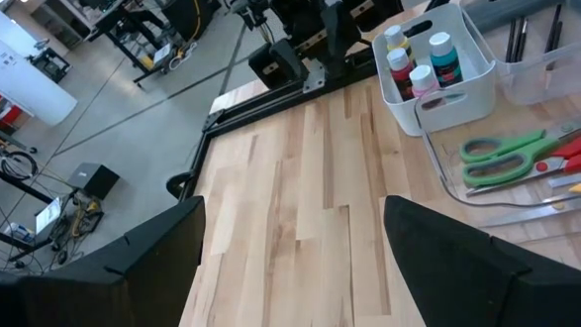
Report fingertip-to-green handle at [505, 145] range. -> 40 cm
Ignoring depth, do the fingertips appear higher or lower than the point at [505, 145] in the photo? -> lower
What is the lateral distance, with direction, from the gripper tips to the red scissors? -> right by 32 cm
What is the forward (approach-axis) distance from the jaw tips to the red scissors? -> 23 cm
